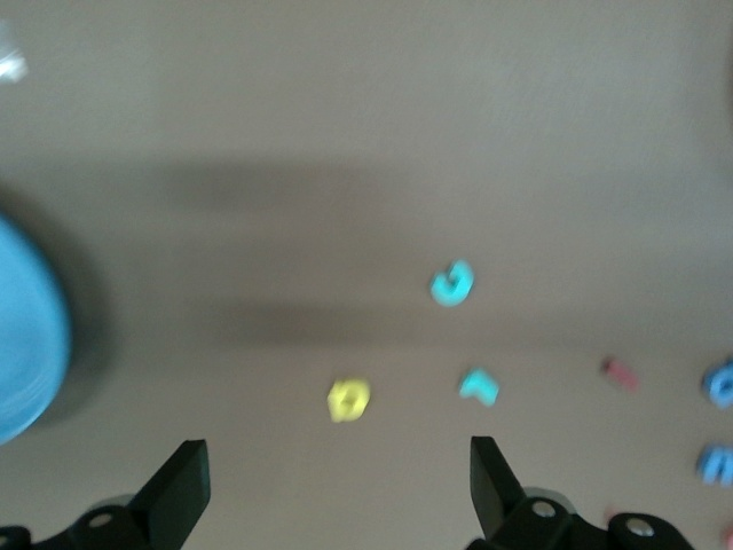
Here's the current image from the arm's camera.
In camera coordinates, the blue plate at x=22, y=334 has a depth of 308 millimeters.
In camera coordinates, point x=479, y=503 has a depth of 137 millimeters.
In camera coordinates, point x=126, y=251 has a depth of 294 millimeters.
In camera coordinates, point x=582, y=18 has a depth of 248 millimeters.
